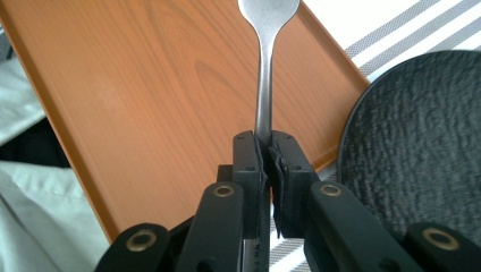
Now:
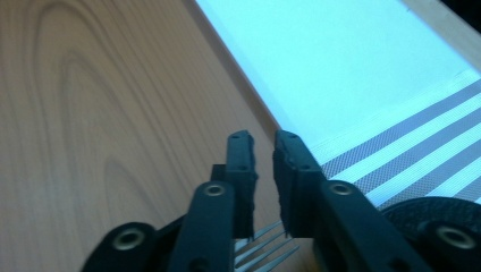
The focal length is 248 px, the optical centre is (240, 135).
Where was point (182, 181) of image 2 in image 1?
[249, 69]
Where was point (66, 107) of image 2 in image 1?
[158, 30]
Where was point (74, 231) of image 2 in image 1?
[189, 108]
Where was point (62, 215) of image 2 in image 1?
[179, 100]
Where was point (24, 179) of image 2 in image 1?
[150, 82]
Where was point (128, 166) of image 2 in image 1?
[211, 64]
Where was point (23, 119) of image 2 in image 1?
[134, 44]
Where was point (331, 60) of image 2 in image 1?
out of view
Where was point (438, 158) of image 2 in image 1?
[462, 21]
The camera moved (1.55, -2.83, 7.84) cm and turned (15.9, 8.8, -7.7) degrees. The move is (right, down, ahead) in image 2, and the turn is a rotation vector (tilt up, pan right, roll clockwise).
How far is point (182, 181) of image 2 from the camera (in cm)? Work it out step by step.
In image 1: (249, 69)
Lens distortion: small
With the camera's turn undone = (249, 69) rotated by (-15.9, -8.8, 7.7) degrees = (215, 138)
Parallax in y = 138 - 181 = -43 px
Pixels from centre = 138 - 135 = 3 px
Depth = (focal length × move down - pixels from centre × move ahead) / parallax = (248 × (-2.83) - 3 × 7.84) / (-43) = (-701.84 - 23.52) / (-43) = -725.36 / (-43) = 16.9 cm
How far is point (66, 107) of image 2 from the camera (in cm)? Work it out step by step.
In image 1: (158, 30)
Lens distortion: small
With the camera's turn undone = (158, 30) rotated by (-15.9, -8.8, 7.7) degrees = (132, 89)
Parallax in x = 132 - 66 = 66 px
Pixels from centre = 132 - 240 = -108 px
Depth = (focal length × move right - pixels from centre × move ahead) / parallax = (248 × 1.55 - (-108) × 7.84) / 66 = (384.4 - (-846.72)) / 66 = 1231.12 / 66 = 18.7 cm
